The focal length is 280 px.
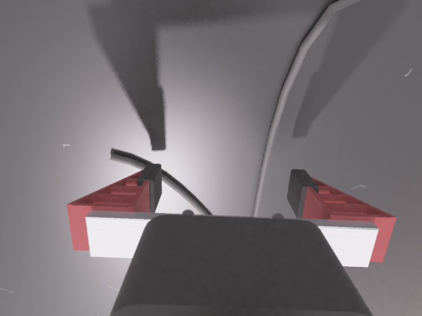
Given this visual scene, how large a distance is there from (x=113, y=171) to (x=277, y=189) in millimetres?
111

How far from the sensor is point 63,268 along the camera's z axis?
0.244 meters

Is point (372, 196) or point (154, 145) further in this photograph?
point (372, 196)

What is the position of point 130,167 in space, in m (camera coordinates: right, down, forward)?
(-0.050, 0.006, 0.176)

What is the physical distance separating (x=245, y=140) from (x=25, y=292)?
25.7 cm

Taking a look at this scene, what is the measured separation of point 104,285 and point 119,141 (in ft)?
0.574

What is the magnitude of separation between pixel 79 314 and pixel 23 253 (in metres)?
0.121

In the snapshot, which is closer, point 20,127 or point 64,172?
point 20,127

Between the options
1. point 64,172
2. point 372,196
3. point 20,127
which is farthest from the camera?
point 372,196

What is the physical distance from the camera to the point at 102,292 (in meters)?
0.277

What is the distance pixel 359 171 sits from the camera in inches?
7.64

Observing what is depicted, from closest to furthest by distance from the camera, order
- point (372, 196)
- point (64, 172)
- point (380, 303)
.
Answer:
point (64, 172) < point (372, 196) < point (380, 303)

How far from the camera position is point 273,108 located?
0.513ft

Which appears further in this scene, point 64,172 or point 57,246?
point 57,246

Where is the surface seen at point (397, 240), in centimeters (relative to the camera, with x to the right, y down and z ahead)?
(16.8, 7.4, 25.6)

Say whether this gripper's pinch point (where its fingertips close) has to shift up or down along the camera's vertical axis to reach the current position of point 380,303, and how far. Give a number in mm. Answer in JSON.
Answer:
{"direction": "down", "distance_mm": 163}

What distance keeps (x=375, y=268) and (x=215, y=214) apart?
0.627 ft

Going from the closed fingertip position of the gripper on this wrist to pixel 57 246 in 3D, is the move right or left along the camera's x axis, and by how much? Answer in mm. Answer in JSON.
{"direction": "left", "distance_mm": 128}

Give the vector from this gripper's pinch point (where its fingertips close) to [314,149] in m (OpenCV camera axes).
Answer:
(0.057, -0.019, 0.014)

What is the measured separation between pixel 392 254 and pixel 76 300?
12.26 inches

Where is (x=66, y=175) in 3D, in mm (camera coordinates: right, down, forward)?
(-90, 11, 177)

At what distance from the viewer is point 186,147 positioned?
0.169 meters

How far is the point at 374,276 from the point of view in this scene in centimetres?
30.0

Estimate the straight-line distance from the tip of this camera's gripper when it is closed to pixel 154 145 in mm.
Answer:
46

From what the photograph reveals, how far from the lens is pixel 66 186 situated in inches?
7.16

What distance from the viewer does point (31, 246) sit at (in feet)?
0.722

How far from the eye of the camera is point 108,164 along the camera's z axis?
0.173 metres
